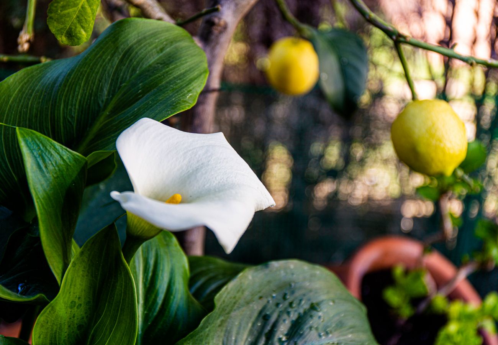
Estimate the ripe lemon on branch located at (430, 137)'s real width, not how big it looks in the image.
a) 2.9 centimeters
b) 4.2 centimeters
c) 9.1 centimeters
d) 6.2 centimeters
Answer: d
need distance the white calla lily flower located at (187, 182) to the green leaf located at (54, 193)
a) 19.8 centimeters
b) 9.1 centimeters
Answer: b
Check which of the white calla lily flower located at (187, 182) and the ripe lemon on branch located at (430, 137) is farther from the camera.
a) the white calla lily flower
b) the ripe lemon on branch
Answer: b
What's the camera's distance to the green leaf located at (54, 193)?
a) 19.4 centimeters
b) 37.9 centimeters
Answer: b
